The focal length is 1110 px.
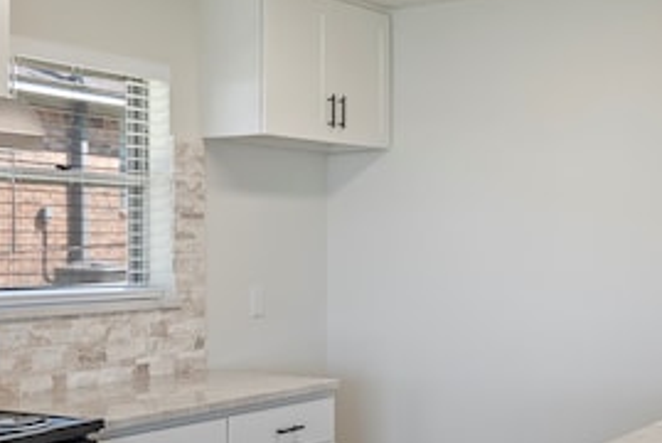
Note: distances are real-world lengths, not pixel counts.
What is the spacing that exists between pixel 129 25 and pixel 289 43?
0.61m

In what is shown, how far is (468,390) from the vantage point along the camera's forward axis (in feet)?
14.9

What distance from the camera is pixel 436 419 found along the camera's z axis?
15.2ft

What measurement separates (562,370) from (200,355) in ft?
4.61

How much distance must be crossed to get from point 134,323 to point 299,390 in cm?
64

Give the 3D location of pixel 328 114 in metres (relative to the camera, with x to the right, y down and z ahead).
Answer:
(-0.01, -0.42, 4.41)

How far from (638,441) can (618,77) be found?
6.94 ft

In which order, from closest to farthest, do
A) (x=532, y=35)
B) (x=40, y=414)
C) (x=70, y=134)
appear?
(x=40, y=414), (x=70, y=134), (x=532, y=35)

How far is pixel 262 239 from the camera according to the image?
4.55 meters

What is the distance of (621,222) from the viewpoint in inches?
166

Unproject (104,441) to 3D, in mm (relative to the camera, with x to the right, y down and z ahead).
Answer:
(-616, 600, 3008)

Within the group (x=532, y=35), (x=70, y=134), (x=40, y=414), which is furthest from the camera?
(x=532, y=35)

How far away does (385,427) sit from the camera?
15.6 feet

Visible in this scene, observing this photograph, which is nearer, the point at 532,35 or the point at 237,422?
the point at 237,422

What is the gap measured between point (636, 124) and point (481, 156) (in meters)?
0.65

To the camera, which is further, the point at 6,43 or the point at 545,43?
the point at 545,43

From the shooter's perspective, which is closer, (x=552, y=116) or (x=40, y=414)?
(x=40, y=414)

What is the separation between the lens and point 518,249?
4462 millimetres

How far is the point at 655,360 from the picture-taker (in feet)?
13.5

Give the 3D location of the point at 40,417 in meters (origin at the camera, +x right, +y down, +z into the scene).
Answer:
(-0.77, 0.52, 2.93)

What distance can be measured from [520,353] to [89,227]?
1770 millimetres

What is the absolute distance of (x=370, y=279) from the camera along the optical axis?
4834 millimetres

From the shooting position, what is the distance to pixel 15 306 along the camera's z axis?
3.51 metres
